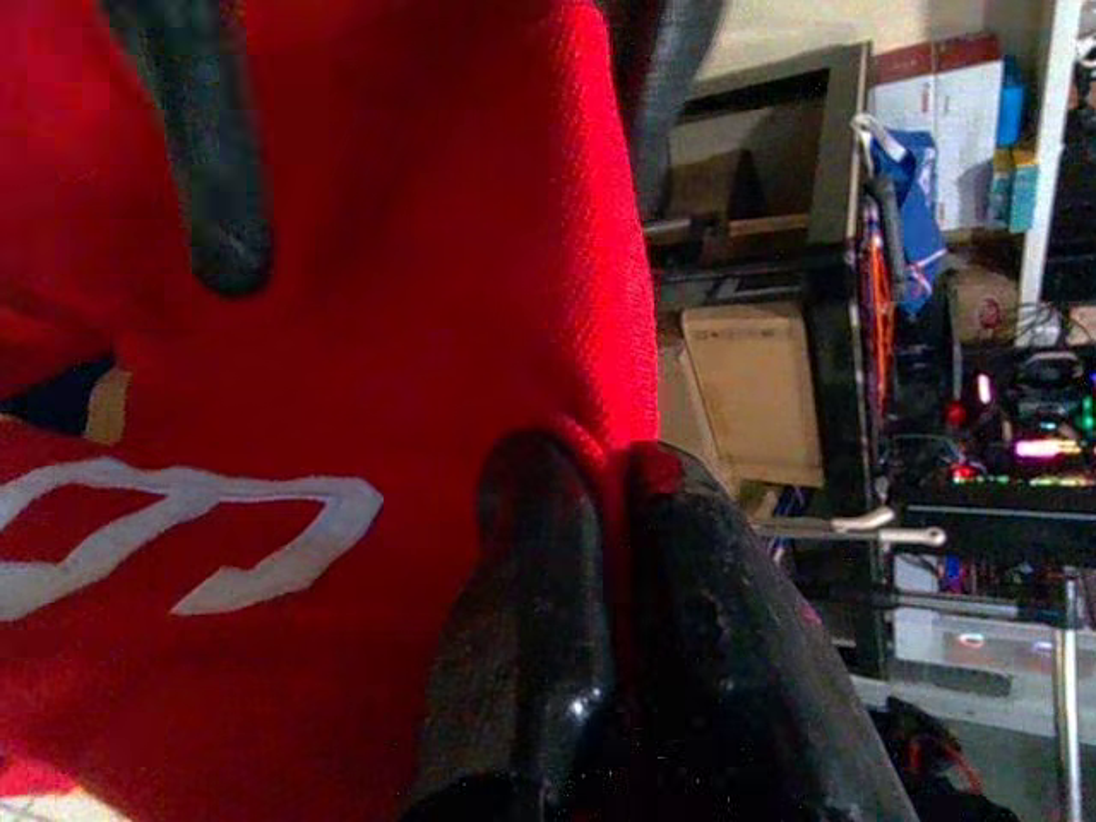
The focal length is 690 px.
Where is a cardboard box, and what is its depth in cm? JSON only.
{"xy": [747, 350], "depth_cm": 114.2}
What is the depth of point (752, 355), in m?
1.144
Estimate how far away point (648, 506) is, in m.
0.072
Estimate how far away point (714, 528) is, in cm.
6.7
